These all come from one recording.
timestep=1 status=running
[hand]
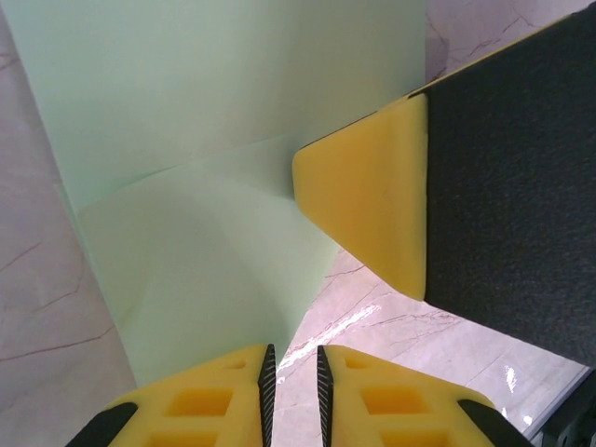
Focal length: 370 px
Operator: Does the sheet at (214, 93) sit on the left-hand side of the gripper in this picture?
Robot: Yes.
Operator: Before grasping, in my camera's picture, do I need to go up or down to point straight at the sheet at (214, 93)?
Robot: Up.
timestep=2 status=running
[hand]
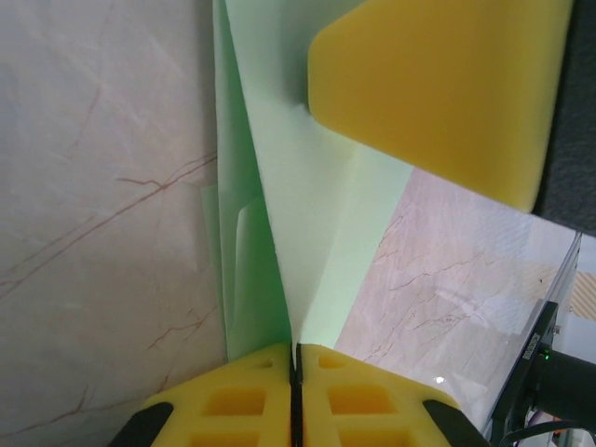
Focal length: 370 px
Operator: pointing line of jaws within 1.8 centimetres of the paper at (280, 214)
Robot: No.
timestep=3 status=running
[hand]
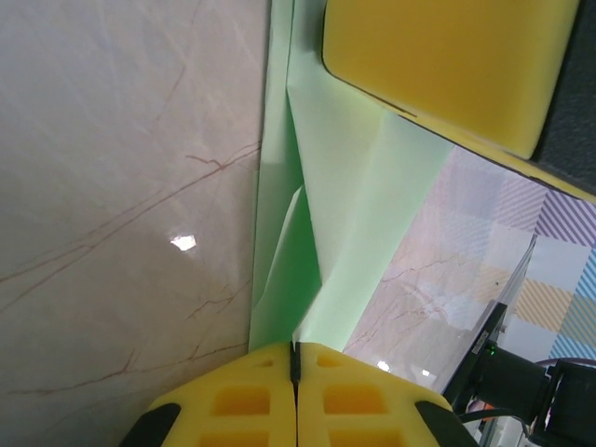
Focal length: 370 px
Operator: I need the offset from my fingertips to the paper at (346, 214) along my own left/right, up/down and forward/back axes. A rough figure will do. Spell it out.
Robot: Right: one centimetre; up: three centimetres; forward: three centimetres.
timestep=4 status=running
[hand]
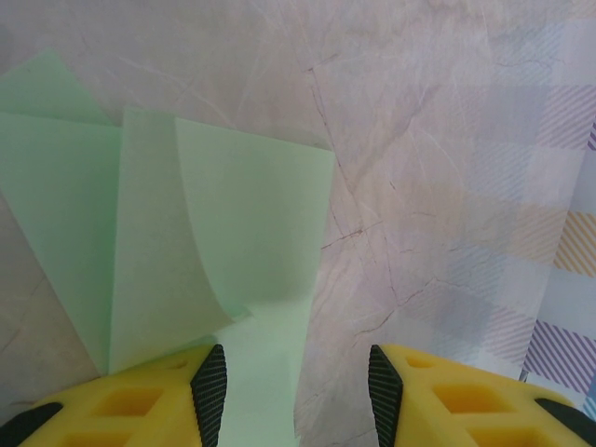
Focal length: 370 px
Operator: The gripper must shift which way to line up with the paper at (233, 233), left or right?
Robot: Left.
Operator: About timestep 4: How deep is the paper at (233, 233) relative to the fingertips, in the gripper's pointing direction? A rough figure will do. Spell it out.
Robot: One centimetre.
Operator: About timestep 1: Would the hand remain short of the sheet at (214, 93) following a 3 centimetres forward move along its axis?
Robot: No.
